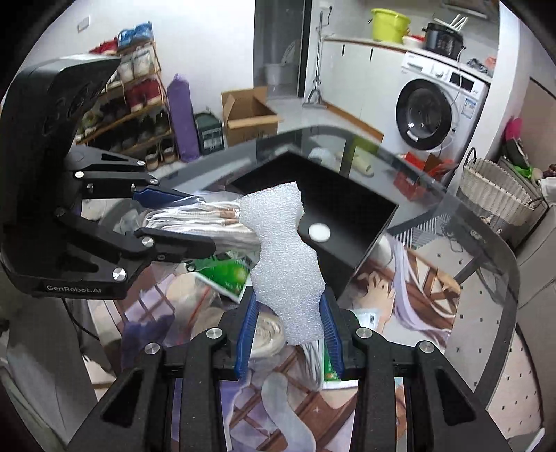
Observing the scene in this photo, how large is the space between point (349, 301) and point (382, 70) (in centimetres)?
177.7

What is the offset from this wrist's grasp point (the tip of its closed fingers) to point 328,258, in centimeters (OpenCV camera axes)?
(3.5, -2.1, 6.0)

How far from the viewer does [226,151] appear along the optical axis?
0.447 m

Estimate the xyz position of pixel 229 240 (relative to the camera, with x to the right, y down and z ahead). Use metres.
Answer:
(-0.039, -0.001, 0.140)

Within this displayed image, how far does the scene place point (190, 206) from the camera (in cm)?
14.5

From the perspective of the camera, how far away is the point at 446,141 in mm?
880

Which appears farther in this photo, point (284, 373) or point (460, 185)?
point (460, 185)

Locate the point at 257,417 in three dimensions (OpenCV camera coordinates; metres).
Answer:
(-0.029, 0.165, 0.147)

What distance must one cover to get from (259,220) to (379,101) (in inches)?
70.55

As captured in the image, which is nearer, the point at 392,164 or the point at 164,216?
the point at 164,216

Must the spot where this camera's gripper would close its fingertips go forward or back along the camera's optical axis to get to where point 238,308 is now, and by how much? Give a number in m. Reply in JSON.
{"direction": "back", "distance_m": 0.029}

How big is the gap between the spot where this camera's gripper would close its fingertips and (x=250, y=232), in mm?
51

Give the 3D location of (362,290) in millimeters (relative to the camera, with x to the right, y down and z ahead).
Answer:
(88, 59, 238)

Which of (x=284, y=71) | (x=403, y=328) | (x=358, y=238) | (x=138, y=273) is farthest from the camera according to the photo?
(x=284, y=71)

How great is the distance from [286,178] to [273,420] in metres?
0.312

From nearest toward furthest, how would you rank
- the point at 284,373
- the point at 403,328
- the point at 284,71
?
the point at 284,373, the point at 403,328, the point at 284,71

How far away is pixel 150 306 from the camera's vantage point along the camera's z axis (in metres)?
0.208

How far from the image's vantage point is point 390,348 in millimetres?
67

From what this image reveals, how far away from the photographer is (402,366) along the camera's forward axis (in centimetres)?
6.3

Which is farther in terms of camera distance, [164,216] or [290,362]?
[290,362]

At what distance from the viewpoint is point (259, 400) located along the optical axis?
0.159 metres

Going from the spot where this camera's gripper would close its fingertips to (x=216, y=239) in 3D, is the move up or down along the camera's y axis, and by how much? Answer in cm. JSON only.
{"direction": "up", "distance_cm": 3.8}

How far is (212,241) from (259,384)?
0.143 m

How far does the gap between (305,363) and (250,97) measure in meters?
1.552

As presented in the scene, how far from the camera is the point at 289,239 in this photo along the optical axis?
0.116 m

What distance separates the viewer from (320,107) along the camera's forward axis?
6.545 ft
